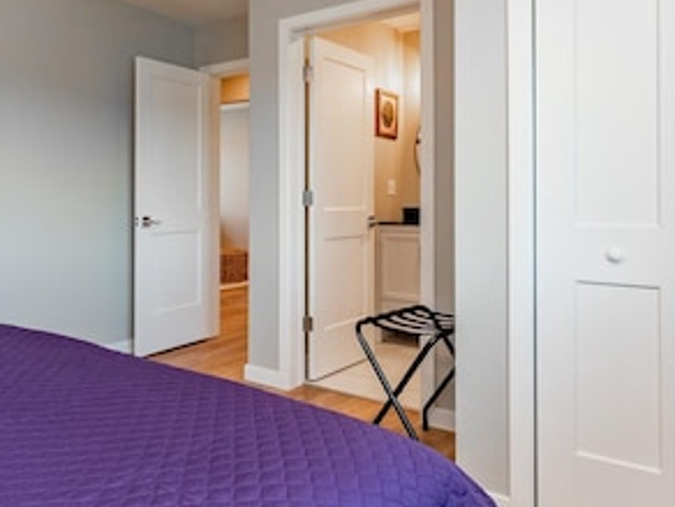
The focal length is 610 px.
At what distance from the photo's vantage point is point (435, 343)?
2947 mm

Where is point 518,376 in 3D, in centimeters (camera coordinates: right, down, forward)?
(58, 40, 219)

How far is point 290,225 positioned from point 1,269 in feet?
5.58

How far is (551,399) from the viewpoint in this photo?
7.16 feet

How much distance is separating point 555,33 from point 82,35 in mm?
2878

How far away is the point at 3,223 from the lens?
3237 millimetres

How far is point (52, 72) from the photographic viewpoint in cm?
345

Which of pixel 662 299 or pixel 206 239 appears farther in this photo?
pixel 206 239

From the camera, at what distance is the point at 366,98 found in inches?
161

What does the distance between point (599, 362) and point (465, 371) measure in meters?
0.41

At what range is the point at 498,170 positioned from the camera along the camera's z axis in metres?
2.17

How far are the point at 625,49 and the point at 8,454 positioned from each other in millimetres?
2016

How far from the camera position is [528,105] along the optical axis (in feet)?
6.96

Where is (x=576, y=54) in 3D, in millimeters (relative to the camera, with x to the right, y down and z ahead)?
(736, -642, 2077)

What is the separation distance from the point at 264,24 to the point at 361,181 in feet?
3.89

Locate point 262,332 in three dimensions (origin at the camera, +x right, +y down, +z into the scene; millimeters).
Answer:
(-477, 463, 3620)

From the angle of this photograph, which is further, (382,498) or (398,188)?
(398,188)

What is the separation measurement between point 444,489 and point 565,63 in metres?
1.52

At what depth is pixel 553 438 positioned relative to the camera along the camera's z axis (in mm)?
2185

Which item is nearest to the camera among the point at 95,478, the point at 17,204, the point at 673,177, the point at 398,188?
the point at 95,478

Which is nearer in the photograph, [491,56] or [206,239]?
[491,56]

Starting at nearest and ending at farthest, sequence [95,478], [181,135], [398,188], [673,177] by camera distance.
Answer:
[95,478]
[673,177]
[181,135]
[398,188]

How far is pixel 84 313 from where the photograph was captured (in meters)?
3.74
